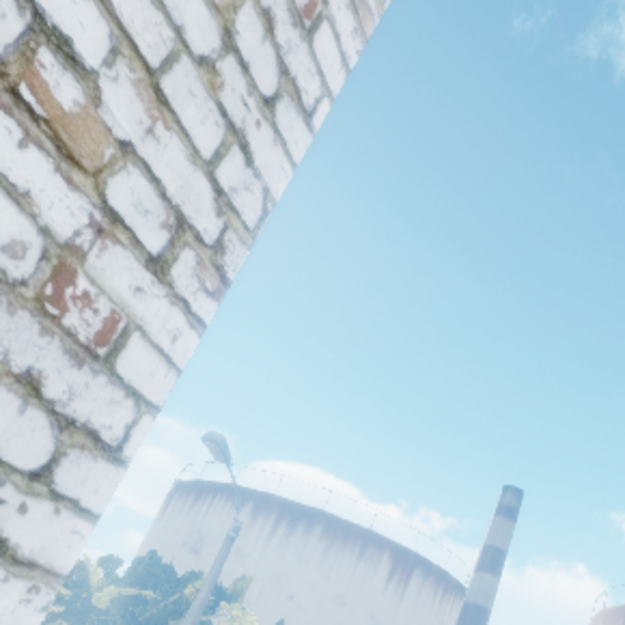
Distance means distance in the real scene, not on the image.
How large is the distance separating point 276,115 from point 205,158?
0.57 metres

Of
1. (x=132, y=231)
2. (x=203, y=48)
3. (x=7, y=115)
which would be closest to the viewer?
(x=7, y=115)

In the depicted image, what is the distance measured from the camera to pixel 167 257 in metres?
3.17

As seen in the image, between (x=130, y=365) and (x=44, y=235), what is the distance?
59cm

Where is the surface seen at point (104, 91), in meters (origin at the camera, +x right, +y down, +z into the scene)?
(-0.68, -0.72, 2.88)

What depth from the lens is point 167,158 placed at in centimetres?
314

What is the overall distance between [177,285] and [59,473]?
0.93 metres

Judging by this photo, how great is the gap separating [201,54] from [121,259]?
3.07 feet

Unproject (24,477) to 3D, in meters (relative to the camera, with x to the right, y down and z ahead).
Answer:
(-0.99, 0.61, 2.64)

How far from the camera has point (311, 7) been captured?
12.8ft

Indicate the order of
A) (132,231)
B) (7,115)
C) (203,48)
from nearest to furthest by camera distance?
(7,115) < (132,231) < (203,48)

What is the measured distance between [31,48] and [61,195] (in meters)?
0.43

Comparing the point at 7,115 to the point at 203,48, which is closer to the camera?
the point at 7,115

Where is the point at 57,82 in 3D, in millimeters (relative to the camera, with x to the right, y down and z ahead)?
(-783, -698, 2717)

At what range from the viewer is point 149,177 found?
10.1 ft

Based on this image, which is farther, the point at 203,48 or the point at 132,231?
the point at 203,48

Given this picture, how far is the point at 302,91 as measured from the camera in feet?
12.8

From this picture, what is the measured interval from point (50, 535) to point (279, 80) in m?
2.32

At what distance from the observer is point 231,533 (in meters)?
17.2

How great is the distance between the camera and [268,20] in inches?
143

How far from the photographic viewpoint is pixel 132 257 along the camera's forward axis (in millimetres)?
3011

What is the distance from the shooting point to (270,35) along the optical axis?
3.64m
